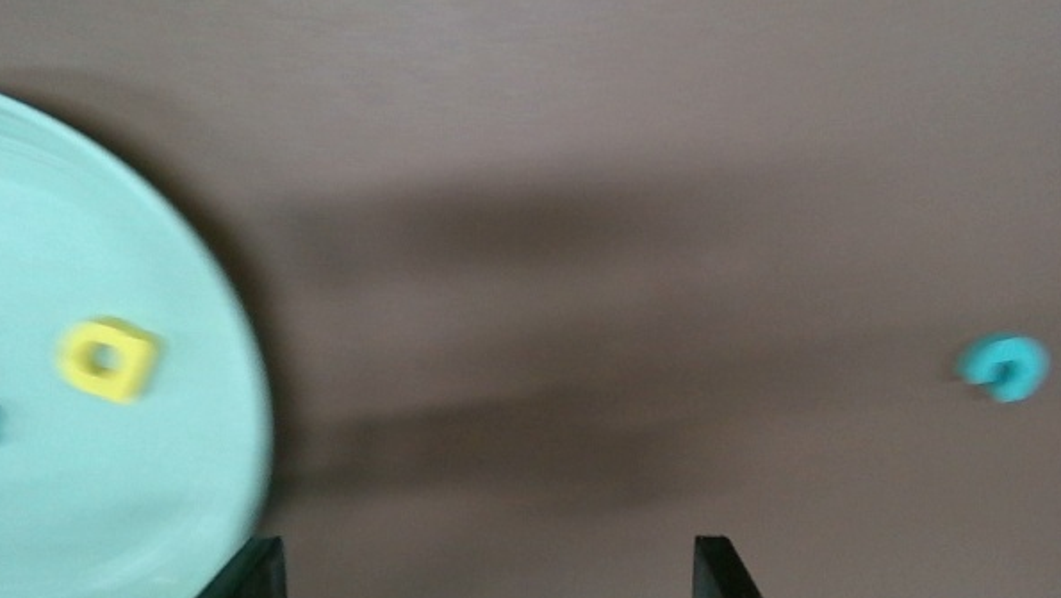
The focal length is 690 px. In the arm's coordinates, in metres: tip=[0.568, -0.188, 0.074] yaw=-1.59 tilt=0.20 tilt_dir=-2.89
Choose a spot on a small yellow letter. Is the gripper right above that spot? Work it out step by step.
Small yellow letter: at (107, 357)
Where the gripper would land: (492, 407)
Offset right in the image: about -0.122 m
Offset up in the image: about 0.027 m
Image right, in the arm's axes = (cos(yaw), sin(yaw)) = (cos(-1.59), sin(-1.59)) = (-0.019, -1.000)
Image up, in the arm's axes = (-sin(yaw), cos(yaw)) = (1.000, -0.019)
Move = offset right * image right + offset up * image up = -0.122 * (-0.019, -1.000) + 0.027 * (1.000, -0.019) = (0.029, 0.121) m
Target = tip + move = (0.568, -0.188) + (0.029, 0.121) = (0.597, -0.067) m
Length of the move = sqrt(0.029^2 + 0.121^2) = 0.124 m
Lined up (within 0.02 m)? 0.124 >= 0.02, so no
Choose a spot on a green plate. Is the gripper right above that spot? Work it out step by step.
Green plate: at (115, 456)
Where the gripper would land: (492, 407)
Offset right in the image: about -0.127 m
Offset up in the image: about -0.008 m
Image right, in the arm's axes = (cos(yaw), sin(yaw)) = (cos(-1.59), sin(-1.59)) = (-0.019, -1.000)
Image up, in the arm's axes = (-sin(yaw), cos(yaw)) = (1.000, -0.019)
Move = offset right * image right + offset up * image up = -0.127 * (-0.019, -1.000) + (-0.008) * (1.000, -0.019) = (-0.006, 0.127) m
Target = tip + move = (0.568, -0.188) + (-0.006, 0.127) = (0.562, -0.061) m
Length of the move = sqrt((-0.006)^2 + 0.127^2) = 0.127 m
Lined up (within 0.02 m)? 0.127 >= 0.02, so no
